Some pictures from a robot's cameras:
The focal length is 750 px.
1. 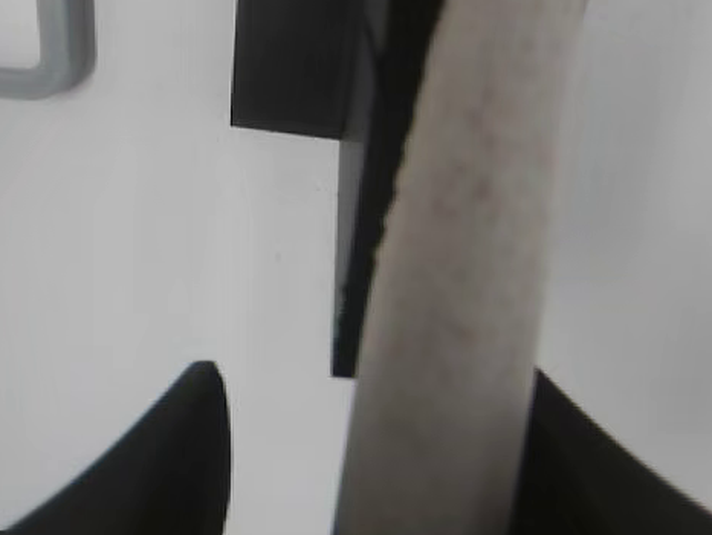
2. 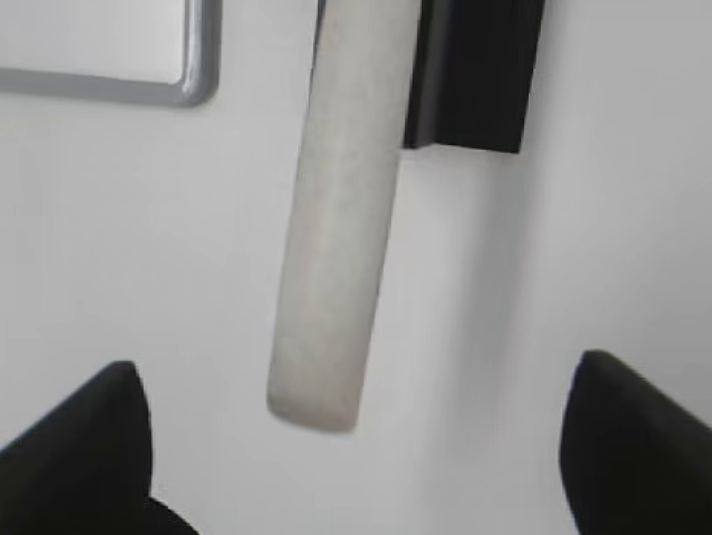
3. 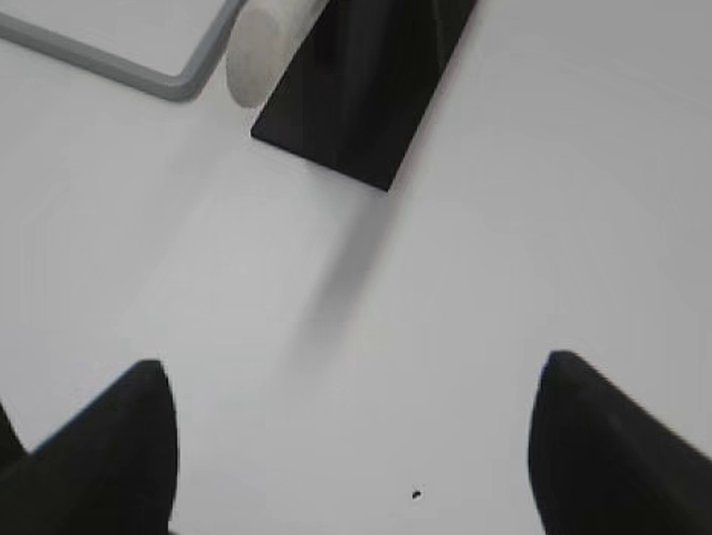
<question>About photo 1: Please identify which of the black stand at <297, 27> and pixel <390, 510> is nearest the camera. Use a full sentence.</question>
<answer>Out of the black stand at <297, 27> and pixel <390, 510>, closest to the camera is pixel <390, 510>.</answer>
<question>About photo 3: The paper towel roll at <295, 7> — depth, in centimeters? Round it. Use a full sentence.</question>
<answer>Measured from the camera, the paper towel roll at <295, 7> is 24cm away.</answer>
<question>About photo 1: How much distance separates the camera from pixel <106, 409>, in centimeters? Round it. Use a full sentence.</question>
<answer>The depth at pixel <106, 409> is 25cm.</answer>
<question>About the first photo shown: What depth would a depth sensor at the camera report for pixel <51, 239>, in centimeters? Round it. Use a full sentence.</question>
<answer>Pixel <51, 239> has a depth from the camera of 22cm.</answer>
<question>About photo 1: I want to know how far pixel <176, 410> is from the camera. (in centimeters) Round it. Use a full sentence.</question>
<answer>Pixel <176, 410> lies at roughly 10cm from the camera.</answer>
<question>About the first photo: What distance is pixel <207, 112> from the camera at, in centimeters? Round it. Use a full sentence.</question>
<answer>Pixel <207, 112> sits 20cm from the camera.</answer>
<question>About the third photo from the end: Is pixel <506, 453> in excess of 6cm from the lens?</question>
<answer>yes</answer>
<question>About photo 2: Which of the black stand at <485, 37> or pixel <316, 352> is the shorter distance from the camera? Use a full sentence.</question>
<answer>Comparing how far the black stand at <485, 37> and pixel <316, 352> are from the camera, the nearer is pixel <316, 352>.</answer>
